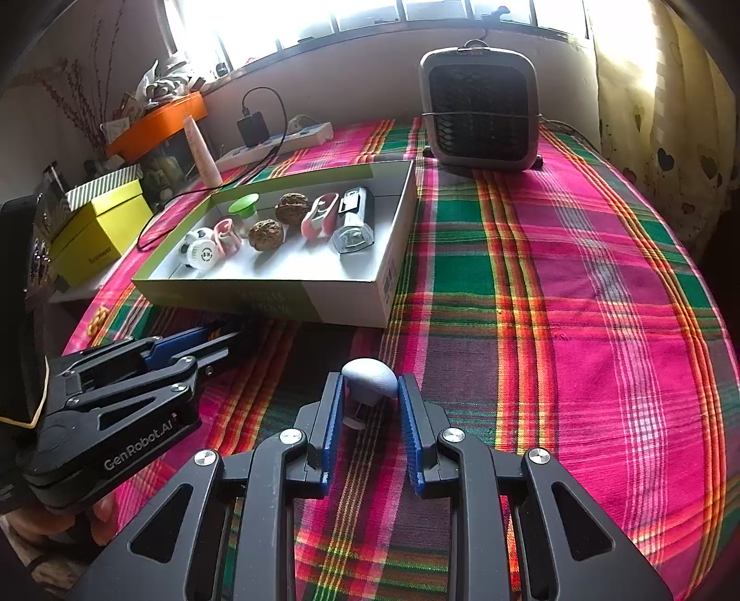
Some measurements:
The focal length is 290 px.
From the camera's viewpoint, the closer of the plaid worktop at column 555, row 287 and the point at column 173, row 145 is the plaid worktop at column 555, row 287.
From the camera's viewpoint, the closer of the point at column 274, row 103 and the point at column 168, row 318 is the point at column 168, row 318.
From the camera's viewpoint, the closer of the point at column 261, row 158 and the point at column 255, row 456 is the point at column 255, row 456.
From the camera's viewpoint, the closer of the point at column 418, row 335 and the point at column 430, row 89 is the point at column 418, row 335.
